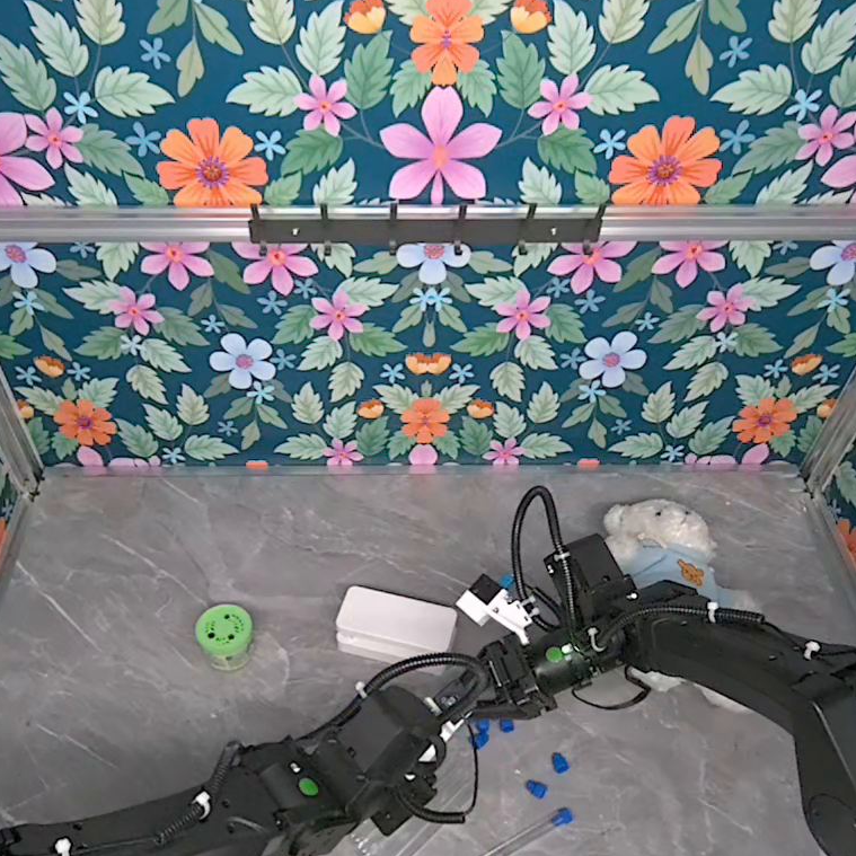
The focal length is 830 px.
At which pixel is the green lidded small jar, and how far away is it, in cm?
(223, 632), 99.3 cm
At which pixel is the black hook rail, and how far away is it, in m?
(393, 227), 0.938 m
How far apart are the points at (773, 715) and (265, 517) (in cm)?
76.2
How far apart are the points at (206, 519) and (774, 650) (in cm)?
79.4
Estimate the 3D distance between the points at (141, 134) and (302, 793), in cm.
70.9
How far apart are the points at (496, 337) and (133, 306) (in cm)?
47.2
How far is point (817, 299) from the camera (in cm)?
104.9
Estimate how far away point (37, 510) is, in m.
1.206
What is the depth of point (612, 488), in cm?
122.3
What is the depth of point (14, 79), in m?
0.837
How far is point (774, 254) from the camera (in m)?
0.998
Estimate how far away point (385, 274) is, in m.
1.027
